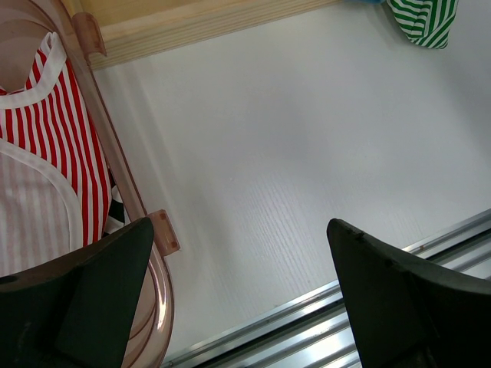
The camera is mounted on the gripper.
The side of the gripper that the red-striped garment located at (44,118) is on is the left.
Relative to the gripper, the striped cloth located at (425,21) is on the right.
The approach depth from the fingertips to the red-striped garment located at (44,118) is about 14.7 cm.
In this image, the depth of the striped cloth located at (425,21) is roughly 37.3 cm.
